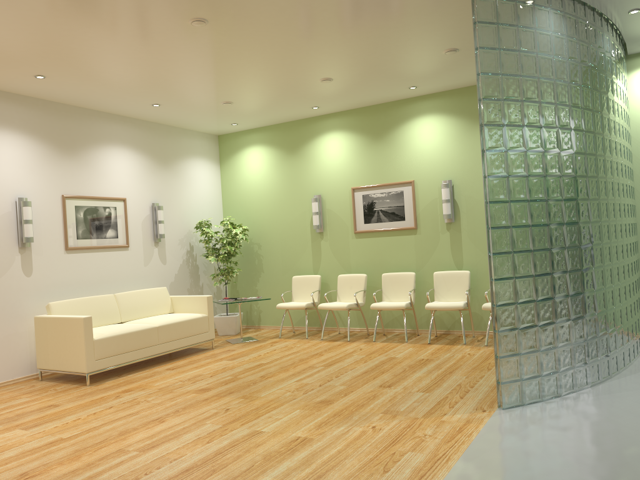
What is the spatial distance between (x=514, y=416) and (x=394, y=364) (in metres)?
2.06

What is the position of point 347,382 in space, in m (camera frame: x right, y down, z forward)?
(0.26, 1.39, 5.38)

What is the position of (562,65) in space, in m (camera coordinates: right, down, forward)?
(2.05, -1.48, 4.68)

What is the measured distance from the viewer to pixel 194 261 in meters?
8.96

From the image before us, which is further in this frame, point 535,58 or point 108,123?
point 108,123

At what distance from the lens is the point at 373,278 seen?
8.24 m

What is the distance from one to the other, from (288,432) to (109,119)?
5.44 meters

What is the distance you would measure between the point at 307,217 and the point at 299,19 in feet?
13.8

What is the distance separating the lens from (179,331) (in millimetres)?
7123

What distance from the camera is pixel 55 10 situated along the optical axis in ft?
14.5

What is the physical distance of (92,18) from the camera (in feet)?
15.1

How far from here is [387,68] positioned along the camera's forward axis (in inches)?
254

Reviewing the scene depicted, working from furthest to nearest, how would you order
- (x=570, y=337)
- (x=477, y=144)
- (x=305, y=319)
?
(x=305, y=319)
(x=477, y=144)
(x=570, y=337)

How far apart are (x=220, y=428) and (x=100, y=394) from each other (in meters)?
1.91

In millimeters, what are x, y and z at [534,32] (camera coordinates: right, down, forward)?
(1737, -1681, 4497)

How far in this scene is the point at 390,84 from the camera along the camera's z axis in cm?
712

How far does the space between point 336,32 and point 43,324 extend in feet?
14.8

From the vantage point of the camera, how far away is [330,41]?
5.47 m

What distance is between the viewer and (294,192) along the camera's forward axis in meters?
8.89

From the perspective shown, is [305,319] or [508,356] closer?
[508,356]

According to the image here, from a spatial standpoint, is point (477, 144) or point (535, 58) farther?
point (477, 144)

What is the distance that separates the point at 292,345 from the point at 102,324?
8.03ft

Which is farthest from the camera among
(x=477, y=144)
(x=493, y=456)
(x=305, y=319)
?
(x=305, y=319)
